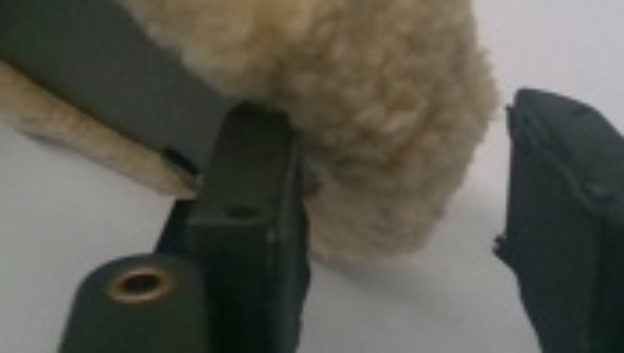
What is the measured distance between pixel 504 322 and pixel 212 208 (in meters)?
0.106

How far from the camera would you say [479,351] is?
161 millimetres

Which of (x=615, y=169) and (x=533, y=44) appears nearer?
(x=615, y=169)

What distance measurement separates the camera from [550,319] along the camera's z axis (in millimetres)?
85

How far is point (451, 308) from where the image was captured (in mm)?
167

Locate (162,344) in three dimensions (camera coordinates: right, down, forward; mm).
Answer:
(-12, 13, 63)

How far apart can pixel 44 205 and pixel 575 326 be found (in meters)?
0.138

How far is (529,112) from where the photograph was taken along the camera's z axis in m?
0.094

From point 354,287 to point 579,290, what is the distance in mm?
95

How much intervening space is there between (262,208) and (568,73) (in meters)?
0.153

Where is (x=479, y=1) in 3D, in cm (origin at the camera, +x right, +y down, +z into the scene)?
(4.9, -5.1, 22.3)

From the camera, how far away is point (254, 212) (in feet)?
0.247

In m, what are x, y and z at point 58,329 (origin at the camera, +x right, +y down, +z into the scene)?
(-0.052, 0.031, 0.166)

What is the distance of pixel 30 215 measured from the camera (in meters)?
0.183

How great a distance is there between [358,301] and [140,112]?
0.202ft

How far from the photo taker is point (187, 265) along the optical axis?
7.2 cm

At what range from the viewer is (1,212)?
0.183 metres

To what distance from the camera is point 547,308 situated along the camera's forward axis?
0.282ft
